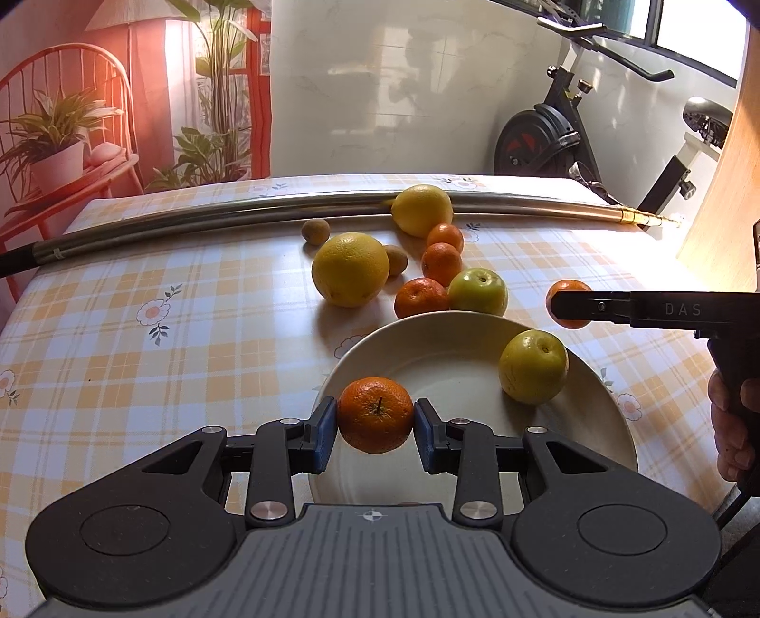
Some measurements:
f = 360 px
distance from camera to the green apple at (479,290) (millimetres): 248
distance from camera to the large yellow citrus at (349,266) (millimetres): 245
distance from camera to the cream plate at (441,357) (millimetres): 238
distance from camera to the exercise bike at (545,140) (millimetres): 1093
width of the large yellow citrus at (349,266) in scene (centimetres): 5.3
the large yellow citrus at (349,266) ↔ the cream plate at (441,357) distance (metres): 0.088
